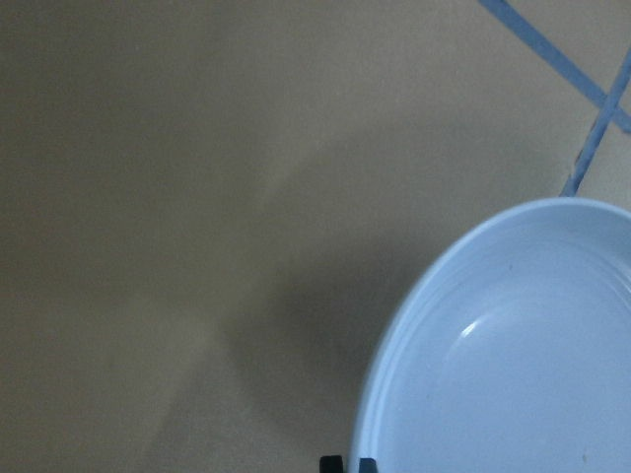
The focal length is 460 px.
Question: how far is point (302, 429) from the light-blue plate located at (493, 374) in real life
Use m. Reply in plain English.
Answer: Estimated: 0.095m.

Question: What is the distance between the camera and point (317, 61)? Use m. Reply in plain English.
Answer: I'd say 0.204m.

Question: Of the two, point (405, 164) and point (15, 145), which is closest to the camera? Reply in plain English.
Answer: Going with point (15, 145).

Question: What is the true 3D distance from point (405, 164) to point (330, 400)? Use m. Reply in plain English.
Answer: Around 0.124m, point to point.

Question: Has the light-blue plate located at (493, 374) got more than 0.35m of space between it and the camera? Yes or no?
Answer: No.

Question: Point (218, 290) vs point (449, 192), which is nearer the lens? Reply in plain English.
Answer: Point (218, 290) is nearer.

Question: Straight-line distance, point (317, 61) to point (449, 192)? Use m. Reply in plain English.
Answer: Looks like 0.094m.

